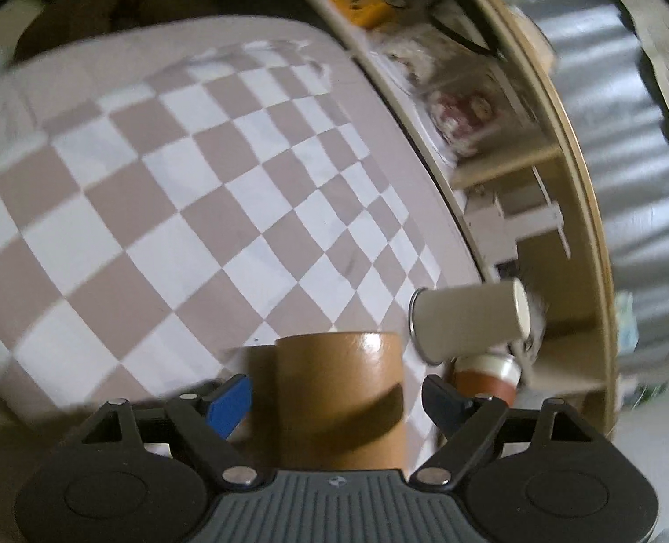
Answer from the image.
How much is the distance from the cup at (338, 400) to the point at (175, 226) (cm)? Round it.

13 cm.

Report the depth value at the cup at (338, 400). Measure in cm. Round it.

13 cm.

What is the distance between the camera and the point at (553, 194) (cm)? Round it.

74 cm.

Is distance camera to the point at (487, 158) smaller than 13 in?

No.

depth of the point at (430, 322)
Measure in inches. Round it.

12 in.

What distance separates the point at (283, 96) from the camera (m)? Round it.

0.26 m.

